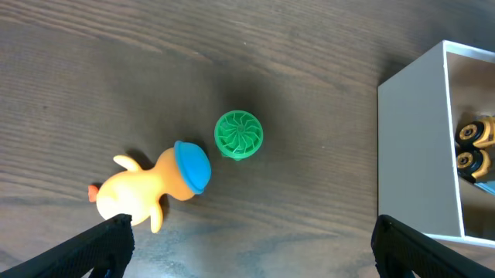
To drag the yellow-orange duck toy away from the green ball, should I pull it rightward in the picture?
no
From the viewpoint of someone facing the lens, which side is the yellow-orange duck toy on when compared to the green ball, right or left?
right
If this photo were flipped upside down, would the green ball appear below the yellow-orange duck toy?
yes
